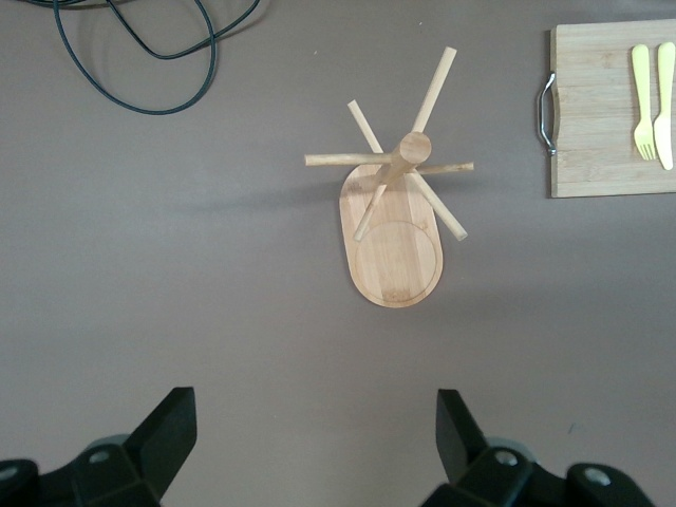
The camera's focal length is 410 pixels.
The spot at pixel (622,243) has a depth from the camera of 0.611 m.
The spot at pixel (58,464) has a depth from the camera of 0.634 m.
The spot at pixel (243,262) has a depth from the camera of 0.610 m.
